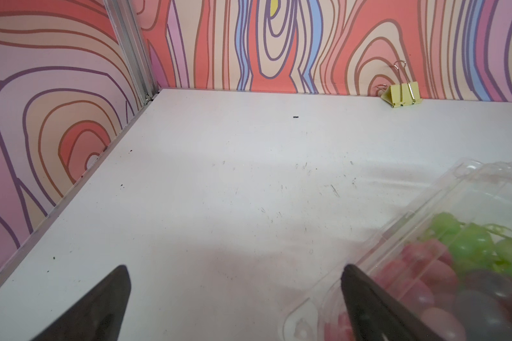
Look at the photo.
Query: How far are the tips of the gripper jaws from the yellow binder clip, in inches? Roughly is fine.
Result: 15
